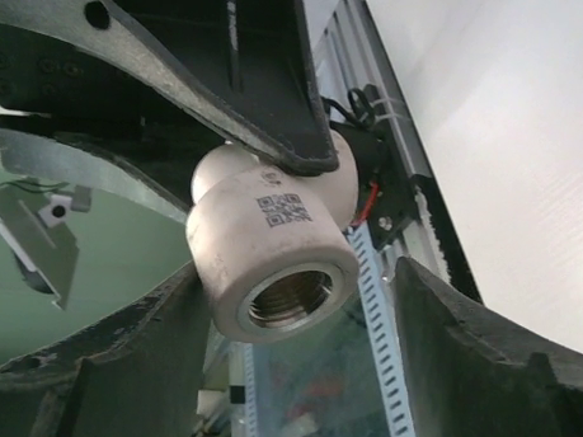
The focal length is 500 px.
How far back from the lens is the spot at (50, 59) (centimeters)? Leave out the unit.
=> 17.2
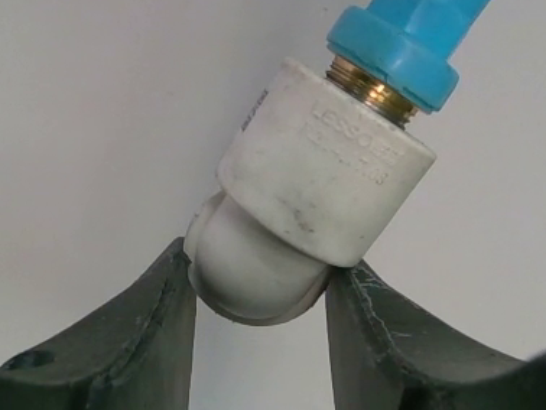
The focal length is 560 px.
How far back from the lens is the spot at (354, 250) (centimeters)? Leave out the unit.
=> 11.1
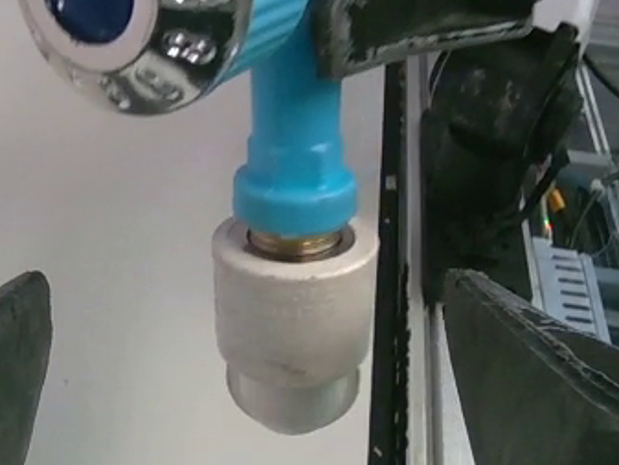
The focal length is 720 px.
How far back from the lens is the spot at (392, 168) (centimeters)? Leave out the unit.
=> 56.8
